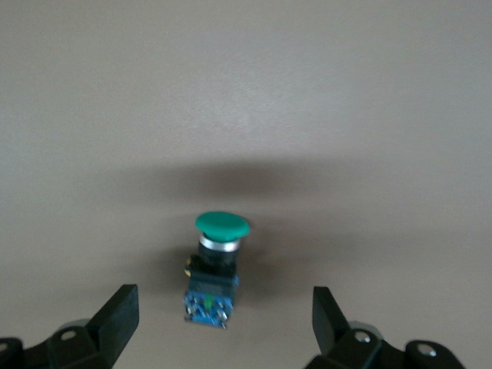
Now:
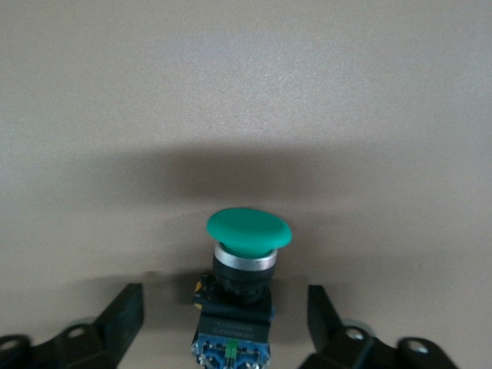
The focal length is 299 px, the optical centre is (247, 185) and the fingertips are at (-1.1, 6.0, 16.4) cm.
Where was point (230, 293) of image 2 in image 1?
[208, 265]
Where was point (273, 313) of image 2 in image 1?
[236, 278]
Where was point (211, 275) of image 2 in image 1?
[196, 255]
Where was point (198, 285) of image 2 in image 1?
[188, 262]
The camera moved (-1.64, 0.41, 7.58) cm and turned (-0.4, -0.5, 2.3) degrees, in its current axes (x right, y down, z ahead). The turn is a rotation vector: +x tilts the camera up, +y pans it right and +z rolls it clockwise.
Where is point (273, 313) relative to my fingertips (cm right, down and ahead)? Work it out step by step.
Same point in image 1: (236, 278)
Lens distortion: small
With the camera's turn undone = (236, 278) rotated by (0.4, 0.5, -2.3) degrees = (242, 276)
Shift in y = 276 - 313 = -37 px
Pixels from centre = 276 - 185 = 91 px
Depth = (focal length * move down - pixels from centre * move ahead) / shift = (299 * 0.41 - 91 * 7.58) / (-37) = (122.59 - 689.78) / (-37) = -567.19 / (-37) = 15.3 cm
Right of the camera = (x - centre x) * depth / focal length = (273 - 247) * 15.3 / 299 = 1.3 cm
Down from the camera = (y - centre y) * depth / focal length = (313 - 185) * 15.3 / 299 = 6.5 cm
From the fingertips = (right, down, depth) - fingertips = (1.3, 6.5, 15.3) - (-1.1, 6.0, 16.4) = (2.4, 0.5, -1.1) cm
Between the fingers? maybe
